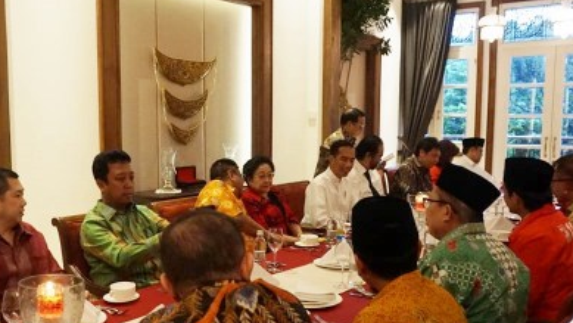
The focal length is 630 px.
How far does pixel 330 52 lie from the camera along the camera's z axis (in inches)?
252

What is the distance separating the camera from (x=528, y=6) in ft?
29.4

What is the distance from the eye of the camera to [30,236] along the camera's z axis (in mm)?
2410

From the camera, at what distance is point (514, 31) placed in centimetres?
912

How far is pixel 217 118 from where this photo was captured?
5.55m

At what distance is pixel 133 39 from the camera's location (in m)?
4.65

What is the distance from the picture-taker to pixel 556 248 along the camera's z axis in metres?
2.49

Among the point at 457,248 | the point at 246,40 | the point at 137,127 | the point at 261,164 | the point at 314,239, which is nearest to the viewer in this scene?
the point at 457,248

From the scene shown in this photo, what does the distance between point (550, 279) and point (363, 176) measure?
2.56 meters

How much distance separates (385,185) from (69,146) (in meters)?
3.05

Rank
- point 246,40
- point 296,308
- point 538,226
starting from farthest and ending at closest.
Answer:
point 246,40 > point 538,226 > point 296,308

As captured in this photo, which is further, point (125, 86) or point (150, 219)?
point (125, 86)

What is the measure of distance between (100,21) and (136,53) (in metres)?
0.66

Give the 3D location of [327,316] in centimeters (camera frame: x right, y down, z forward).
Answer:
(14, 51, 207)

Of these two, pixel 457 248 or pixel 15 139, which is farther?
pixel 15 139

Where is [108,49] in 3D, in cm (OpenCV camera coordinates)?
(-117, -73, 407)

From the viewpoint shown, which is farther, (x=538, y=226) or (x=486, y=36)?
(x=486, y=36)

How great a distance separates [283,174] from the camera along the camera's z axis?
610cm

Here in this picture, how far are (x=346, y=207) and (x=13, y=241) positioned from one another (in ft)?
8.79

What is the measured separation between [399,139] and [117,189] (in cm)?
747

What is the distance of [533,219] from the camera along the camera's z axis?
2636 mm

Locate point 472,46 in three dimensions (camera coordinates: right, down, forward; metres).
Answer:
(2.64, -1.63, 9.38)

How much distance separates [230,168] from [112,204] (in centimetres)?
98
